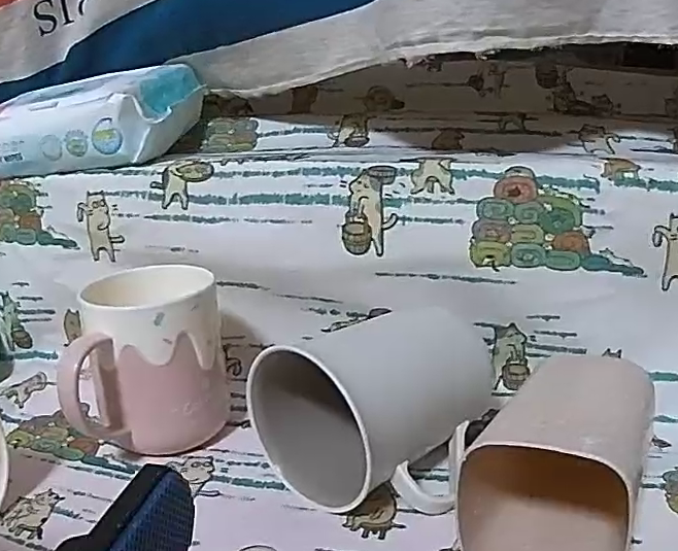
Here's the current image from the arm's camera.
<question>Depth of point (406, 159) from the viewer? Use mm. No need to be exact.</question>
<answer>398</answer>
<question>How far into the scene is point (362, 95), counting from the camera? Use mm. No need to be exact.</question>
<answer>535</answer>
<question>Report the depth value at point (674, 103). Use mm. No need to be exact.</question>
<answer>473</answer>
<question>Judging from the image, how far is point (586, 351) from point (668, 423)? Use mm. No need to be exact.</question>
<answer>77</answer>
<question>I'm wondering how far point (117, 89) is from point (585, 336). Use mm. No need to be exact.</question>
<answer>369</answer>
